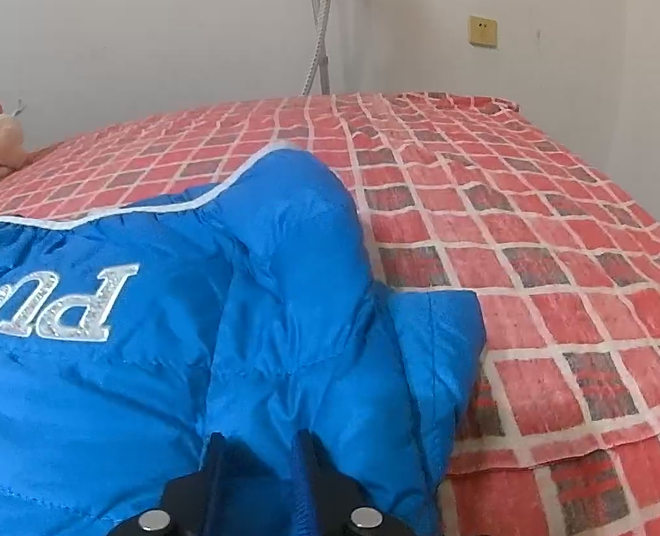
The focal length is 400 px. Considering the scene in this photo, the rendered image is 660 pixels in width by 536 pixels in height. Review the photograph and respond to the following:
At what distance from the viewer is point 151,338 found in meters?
0.137

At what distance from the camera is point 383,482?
0.094m

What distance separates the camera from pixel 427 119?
573 mm

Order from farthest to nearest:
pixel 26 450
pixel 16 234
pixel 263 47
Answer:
pixel 263 47, pixel 16 234, pixel 26 450

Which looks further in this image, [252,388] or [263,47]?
[263,47]

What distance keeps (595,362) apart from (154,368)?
0.222 m

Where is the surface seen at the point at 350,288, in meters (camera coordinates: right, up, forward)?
(0.008, -0.008, 0.149)

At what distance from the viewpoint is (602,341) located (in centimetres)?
19.7

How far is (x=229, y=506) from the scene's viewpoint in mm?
97

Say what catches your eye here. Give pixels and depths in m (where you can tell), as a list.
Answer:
- white stand [318,1]
- red-and-grey checked cover [583,304]: 0.224 m
- jacket [35,408]: 0.103 m

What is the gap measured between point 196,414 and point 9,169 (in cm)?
79.1

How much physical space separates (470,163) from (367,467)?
0.385m

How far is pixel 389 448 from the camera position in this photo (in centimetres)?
10.4

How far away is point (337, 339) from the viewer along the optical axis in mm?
135

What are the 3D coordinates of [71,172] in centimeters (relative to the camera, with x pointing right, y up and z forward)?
(-36.1, 15.8, 47.9)

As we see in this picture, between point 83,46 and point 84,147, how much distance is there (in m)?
0.630

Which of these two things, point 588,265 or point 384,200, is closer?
point 588,265

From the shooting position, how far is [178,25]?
91.5 centimetres
